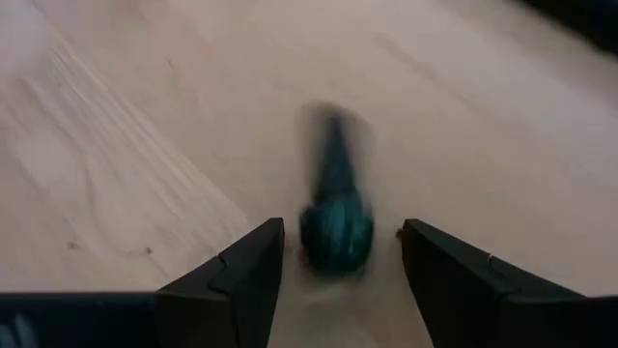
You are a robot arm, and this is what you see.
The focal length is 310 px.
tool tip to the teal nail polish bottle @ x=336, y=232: 4 millimeters
